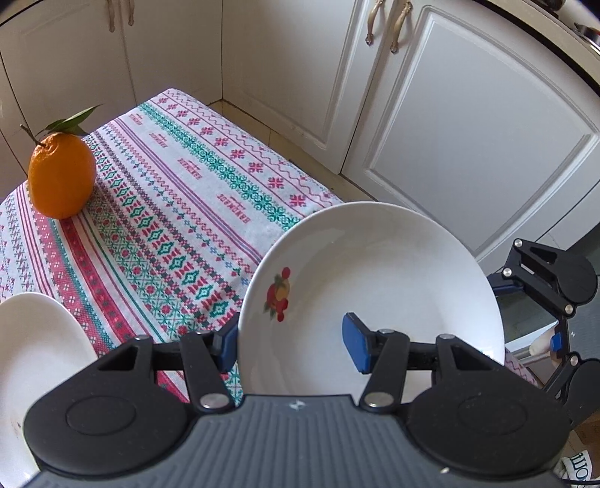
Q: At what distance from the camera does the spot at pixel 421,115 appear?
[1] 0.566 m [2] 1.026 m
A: [1]
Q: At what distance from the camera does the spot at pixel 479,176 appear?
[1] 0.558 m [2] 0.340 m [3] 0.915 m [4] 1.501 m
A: [1]
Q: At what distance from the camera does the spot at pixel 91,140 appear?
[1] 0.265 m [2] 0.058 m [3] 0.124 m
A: [1]
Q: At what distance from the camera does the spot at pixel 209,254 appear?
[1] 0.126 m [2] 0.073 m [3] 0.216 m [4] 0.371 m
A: [3]
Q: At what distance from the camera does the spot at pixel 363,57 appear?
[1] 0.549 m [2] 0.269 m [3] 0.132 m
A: [1]
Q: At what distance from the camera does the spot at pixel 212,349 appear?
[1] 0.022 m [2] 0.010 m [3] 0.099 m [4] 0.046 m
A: [3]
